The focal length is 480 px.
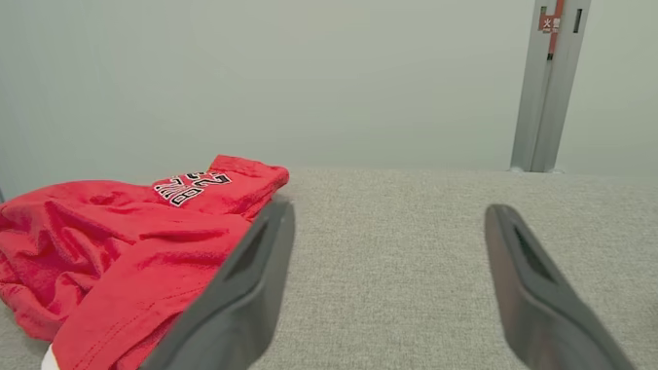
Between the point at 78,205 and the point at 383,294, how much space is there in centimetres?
21.8

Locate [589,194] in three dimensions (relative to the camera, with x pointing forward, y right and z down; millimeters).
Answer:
(432, 248, 9)

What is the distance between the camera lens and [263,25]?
0.742m

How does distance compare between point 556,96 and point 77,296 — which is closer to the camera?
point 77,296

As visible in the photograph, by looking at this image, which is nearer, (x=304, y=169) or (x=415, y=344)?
(x=415, y=344)

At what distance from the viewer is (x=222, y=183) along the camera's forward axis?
0.433 metres

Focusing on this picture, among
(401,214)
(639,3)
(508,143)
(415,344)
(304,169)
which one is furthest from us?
(508,143)

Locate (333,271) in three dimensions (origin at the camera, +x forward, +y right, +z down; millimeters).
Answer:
(340, 4, 62)

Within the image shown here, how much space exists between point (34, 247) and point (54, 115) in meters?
0.630

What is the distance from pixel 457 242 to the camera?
361 mm

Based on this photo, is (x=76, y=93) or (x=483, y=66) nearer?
(x=483, y=66)

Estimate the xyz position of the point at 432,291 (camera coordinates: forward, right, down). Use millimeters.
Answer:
(314, 70, 72)

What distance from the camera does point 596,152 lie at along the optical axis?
0.757m

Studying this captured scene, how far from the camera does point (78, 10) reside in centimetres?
77.1

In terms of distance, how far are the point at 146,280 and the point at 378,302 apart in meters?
0.142

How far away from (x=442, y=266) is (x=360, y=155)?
0.496 metres

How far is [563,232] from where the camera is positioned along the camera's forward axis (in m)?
0.367

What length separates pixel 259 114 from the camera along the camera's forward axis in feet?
2.661

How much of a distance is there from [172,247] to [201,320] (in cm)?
24.6

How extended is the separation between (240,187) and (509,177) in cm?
26.5

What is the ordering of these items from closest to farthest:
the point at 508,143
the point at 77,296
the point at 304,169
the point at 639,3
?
1. the point at 77,296
2. the point at 304,169
3. the point at 639,3
4. the point at 508,143

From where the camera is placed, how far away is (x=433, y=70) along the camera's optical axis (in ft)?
2.414

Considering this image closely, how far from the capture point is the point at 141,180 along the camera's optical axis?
900 mm
